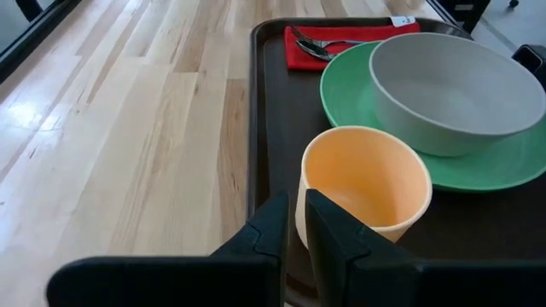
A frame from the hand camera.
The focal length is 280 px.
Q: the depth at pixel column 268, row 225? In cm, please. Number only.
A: 7.4
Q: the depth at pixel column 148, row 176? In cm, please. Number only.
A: 29.4
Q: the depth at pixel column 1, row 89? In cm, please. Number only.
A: 38.1
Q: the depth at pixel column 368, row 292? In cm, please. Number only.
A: 5.4
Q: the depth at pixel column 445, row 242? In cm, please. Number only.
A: 25.0
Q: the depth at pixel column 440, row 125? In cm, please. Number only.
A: 24.1
